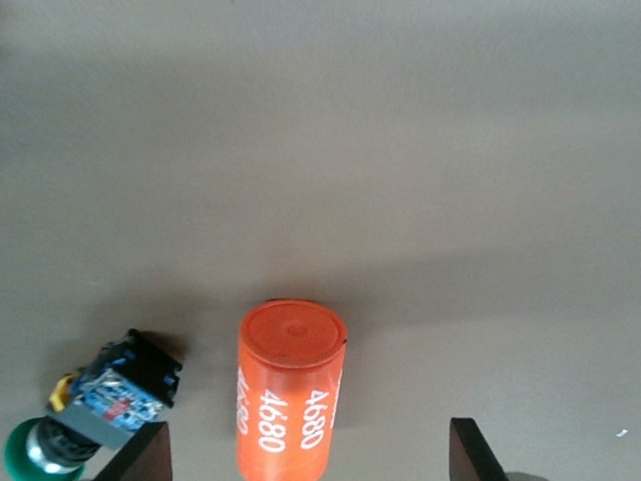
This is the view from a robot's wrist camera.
Find how much deeper the point at (192, 338) is than the point at (297, 31) in this image.
=> about 2.4 in
What depth would a depth sensor at the camera report for the point at (142, 229)?
=> about 7.9 in
How much distance separates the camera from the point at (7, 392)?
=> about 9.3 in
the point at (640, 11) further from lens than the point at (513, 419)
=> nope
